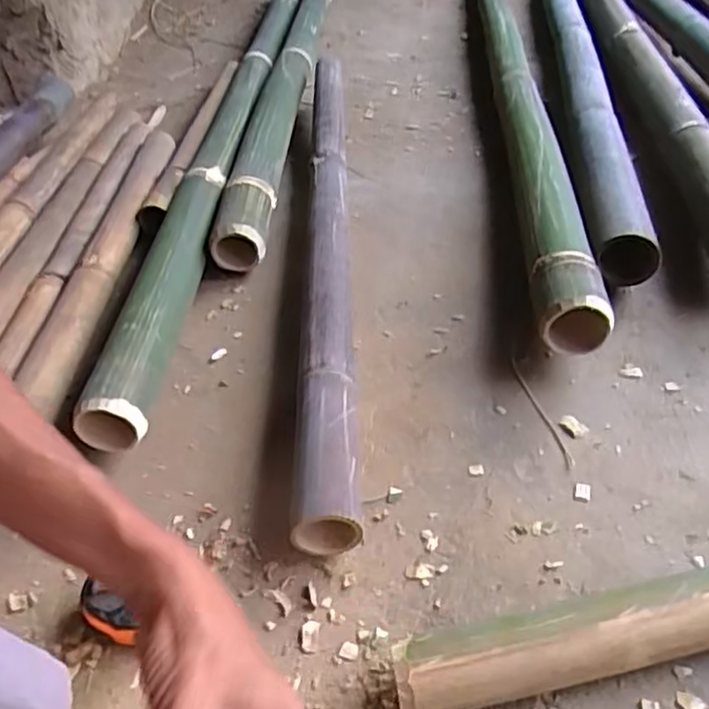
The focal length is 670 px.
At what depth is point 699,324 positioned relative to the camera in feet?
2.142

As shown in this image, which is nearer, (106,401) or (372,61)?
(106,401)

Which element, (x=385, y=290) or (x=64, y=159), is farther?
(x=64, y=159)

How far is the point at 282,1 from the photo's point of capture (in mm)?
1622

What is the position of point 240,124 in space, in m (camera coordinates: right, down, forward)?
(-0.175, -0.354, 1.037)

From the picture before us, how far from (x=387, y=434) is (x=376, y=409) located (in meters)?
0.032

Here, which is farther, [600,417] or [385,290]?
[385,290]

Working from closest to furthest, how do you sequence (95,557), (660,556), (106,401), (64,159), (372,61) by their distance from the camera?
1. (95,557)
2. (660,556)
3. (106,401)
4. (64,159)
5. (372,61)

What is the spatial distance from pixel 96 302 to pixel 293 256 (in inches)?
10.00

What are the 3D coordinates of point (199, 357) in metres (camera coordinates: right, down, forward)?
(-0.168, 0.003, 0.739)

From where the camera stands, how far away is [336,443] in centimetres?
55.1

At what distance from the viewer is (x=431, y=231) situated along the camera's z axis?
856mm

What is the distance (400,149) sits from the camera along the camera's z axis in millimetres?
1035

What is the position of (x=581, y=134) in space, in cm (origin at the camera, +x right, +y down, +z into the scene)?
(26.9, -26.1, 78.4)

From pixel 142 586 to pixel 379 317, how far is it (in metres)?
0.483

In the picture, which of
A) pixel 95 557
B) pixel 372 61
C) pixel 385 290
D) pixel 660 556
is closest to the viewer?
pixel 95 557

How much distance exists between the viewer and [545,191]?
0.723 meters

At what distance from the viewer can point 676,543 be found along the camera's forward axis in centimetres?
50.8

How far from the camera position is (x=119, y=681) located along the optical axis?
0.496m

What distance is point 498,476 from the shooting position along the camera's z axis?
571mm

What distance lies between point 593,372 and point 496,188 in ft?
0.947

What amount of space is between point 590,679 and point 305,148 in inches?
36.73

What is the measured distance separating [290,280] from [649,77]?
0.555 meters
